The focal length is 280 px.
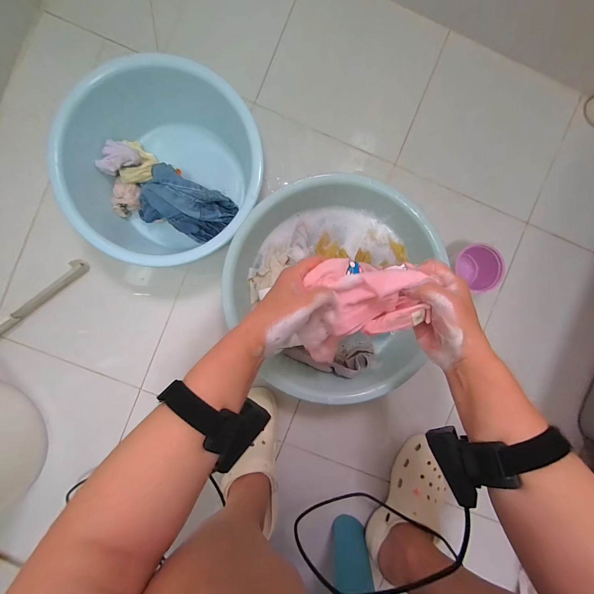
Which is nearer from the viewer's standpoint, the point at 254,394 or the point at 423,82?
the point at 254,394

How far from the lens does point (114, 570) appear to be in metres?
0.181

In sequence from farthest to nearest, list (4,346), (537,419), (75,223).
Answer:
(4,346) → (75,223) → (537,419)

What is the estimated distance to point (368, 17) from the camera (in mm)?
551

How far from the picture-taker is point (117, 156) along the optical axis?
48.1cm

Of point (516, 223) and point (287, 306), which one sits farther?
point (516, 223)

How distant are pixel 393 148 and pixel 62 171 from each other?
574 millimetres

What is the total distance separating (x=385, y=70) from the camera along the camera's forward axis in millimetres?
567

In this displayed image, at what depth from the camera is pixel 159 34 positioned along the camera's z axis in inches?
21.09

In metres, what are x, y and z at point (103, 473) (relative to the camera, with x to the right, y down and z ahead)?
(-0.142, 0.130, 0.208)

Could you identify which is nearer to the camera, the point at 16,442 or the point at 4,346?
the point at 16,442

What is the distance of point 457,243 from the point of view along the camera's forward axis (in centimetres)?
57.2

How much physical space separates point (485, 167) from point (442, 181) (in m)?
0.092

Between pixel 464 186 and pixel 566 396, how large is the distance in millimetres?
478

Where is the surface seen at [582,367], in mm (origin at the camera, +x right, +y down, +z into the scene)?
(594, 146, 589)

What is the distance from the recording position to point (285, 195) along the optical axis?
1.410 ft

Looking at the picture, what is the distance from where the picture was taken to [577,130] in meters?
0.567

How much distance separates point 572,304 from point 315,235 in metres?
0.565

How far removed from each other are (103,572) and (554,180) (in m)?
0.875

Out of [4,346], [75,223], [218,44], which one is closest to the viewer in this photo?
[75,223]

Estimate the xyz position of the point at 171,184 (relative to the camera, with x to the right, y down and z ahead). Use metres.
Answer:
(-0.194, -0.175, 0.438)

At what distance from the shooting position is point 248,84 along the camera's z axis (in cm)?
66.8

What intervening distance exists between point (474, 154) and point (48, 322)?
0.890 metres
